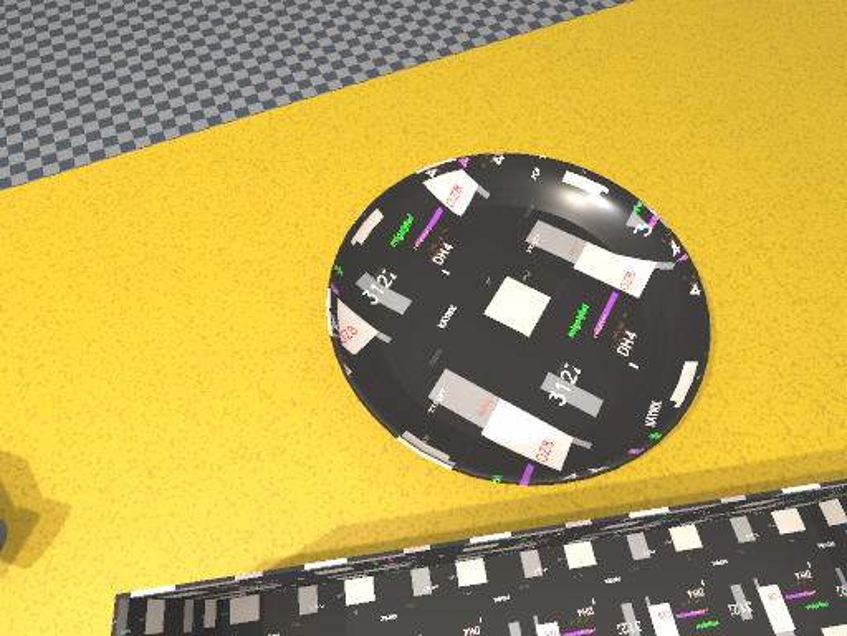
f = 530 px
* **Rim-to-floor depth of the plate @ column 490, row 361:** 2.3 centimeters
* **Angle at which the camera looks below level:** 62 deg
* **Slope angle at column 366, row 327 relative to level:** 32 deg
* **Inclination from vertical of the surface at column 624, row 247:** 58 deg
